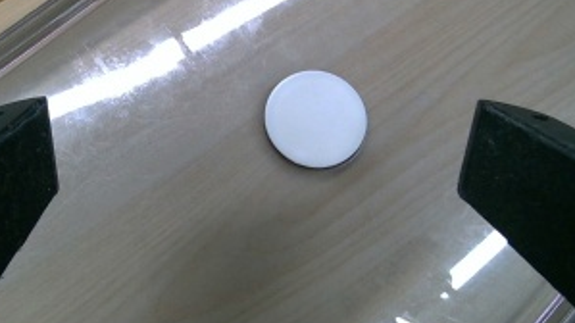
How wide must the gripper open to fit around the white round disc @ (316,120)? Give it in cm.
4 centimetres
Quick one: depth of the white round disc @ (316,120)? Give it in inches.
About 6 inches.
